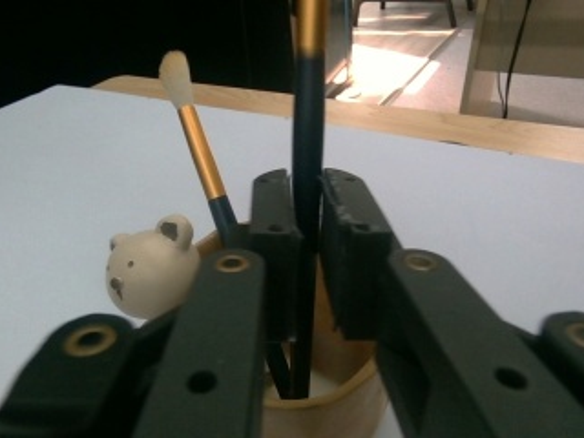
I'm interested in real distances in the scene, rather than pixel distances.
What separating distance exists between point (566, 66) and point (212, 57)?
45.34 inches

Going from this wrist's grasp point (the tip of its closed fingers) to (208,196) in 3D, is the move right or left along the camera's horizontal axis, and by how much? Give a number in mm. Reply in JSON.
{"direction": "left", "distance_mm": 34}

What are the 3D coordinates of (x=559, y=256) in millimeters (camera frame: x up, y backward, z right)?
(-21, -223, 149)

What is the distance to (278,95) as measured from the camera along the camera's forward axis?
1.621 ft

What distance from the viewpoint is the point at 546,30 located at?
118.5cm

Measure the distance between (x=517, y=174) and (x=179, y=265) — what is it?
26.7 centimetres

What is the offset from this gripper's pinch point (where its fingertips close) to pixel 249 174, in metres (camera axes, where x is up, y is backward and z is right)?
(0.043, -0.212, -0.041)

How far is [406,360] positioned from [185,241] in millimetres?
64

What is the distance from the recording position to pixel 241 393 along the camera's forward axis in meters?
0.048

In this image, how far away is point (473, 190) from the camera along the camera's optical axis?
27.8cm

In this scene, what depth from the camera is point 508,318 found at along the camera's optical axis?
196 millimetres

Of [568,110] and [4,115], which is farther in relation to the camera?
[568,110]

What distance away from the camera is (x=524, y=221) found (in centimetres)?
24.8

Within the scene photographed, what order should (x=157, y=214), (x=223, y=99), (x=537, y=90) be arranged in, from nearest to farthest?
1. (x=157, y=214)
2. (x=223, y=99)
3. (x=537, y=90)

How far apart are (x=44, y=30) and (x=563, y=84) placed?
2209 mm

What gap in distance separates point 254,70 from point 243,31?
0.472 ft

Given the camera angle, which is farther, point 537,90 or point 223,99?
point 537,90

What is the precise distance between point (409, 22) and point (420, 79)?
3.975 ft

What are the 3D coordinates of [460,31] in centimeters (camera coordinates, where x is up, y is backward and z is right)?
(130.1, -276.8, 117.1)

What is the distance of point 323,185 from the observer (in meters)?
0.093

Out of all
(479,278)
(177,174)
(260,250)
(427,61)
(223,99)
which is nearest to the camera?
(260,250)

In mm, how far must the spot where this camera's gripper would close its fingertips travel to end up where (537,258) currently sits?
173

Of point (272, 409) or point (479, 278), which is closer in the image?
point (272, 409)

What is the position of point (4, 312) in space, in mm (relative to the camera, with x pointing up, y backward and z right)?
(-56, -232, -172)

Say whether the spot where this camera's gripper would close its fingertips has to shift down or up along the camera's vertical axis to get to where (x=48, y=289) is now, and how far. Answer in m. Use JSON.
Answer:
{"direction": "down", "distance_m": 0.038}

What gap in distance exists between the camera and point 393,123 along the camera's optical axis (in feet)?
1.335

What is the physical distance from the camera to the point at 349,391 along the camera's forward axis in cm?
9.0
